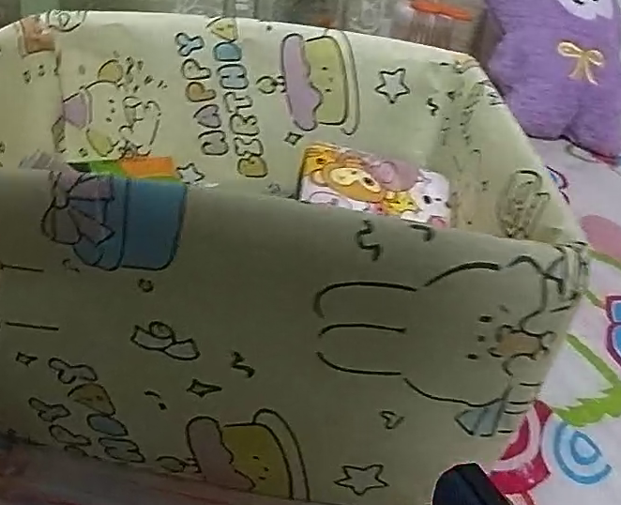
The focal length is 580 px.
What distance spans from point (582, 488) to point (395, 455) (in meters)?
0.09

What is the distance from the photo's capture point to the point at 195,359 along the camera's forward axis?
12.5 centimetres

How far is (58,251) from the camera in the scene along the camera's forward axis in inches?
4.30

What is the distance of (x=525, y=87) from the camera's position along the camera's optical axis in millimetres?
447

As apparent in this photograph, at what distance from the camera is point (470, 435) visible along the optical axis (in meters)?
0.13

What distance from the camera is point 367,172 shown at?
19.4 cm

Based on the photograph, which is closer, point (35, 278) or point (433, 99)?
point (35, 278)

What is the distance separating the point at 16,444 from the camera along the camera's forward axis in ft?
0.51

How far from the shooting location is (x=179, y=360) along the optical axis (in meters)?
0.13

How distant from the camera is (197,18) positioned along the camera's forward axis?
0.23m

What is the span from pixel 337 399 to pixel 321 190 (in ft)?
0.25

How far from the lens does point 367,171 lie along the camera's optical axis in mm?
194

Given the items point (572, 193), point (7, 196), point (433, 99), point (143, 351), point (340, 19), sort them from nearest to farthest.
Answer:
point (7, 196) → point (143, 351) → point (433, 99) → point (572, 193) → point (340, 19)

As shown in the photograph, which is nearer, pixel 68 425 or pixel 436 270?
pixel 436 270

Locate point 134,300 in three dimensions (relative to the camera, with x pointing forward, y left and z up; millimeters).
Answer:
(116, 37, -10)

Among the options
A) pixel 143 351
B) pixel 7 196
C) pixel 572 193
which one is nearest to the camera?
pixel 7 196

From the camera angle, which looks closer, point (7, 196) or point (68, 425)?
point (7, 196)

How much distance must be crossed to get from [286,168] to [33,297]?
15.2 cm

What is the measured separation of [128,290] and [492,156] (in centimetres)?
11.1

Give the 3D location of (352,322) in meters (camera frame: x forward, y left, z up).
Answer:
(0.115, -0.008, -0.014)

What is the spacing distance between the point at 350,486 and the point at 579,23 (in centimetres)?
44.5

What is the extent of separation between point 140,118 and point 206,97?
0.03 m

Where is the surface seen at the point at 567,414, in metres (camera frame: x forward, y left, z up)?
(0.205, -0.103, -0.059)
